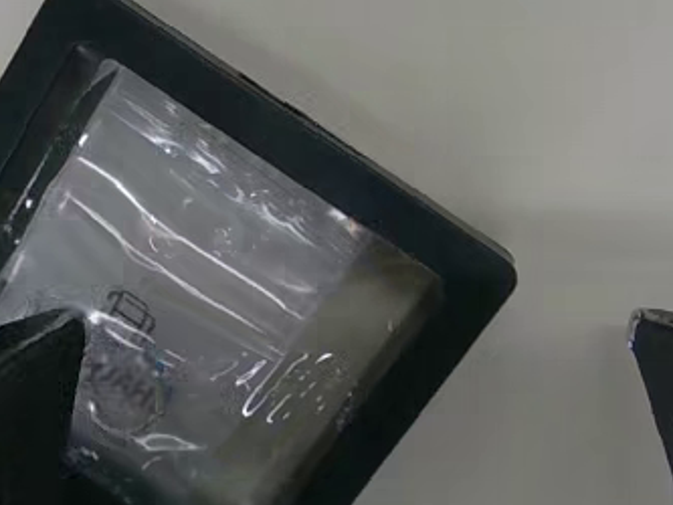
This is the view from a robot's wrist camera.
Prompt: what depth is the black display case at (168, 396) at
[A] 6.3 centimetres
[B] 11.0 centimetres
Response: B

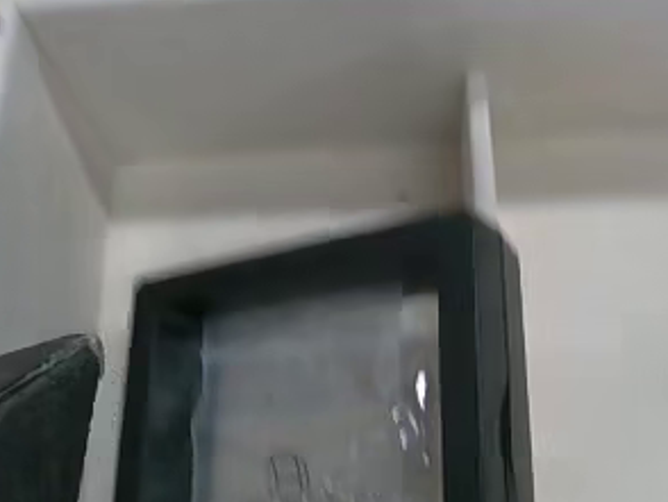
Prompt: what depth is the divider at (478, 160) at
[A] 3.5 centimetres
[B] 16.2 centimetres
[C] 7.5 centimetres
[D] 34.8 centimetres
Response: B

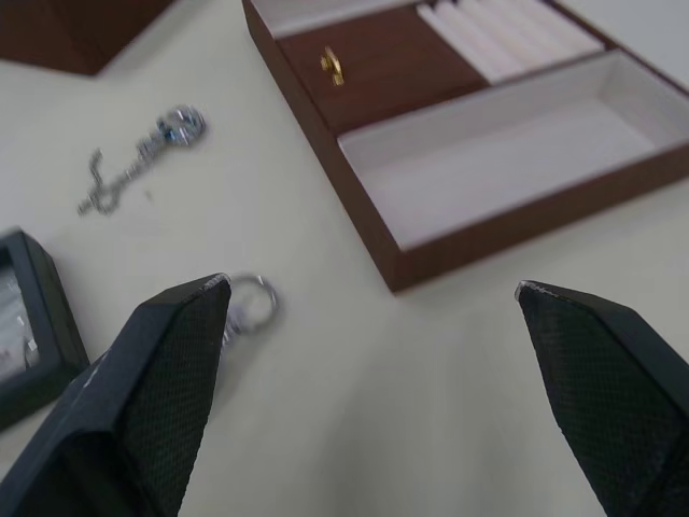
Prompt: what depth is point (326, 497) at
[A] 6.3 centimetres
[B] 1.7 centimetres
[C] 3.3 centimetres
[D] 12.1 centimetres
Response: D

